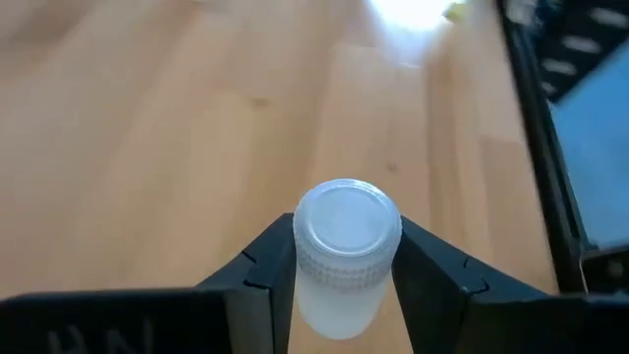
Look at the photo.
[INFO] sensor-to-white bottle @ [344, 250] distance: 9 cm.
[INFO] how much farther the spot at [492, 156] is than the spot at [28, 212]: 7 cm.
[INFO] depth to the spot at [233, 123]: 26 cm.
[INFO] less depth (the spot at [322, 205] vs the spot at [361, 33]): The spot at [322, 205].
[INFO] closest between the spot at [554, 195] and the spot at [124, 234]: The spot at [124, 234].
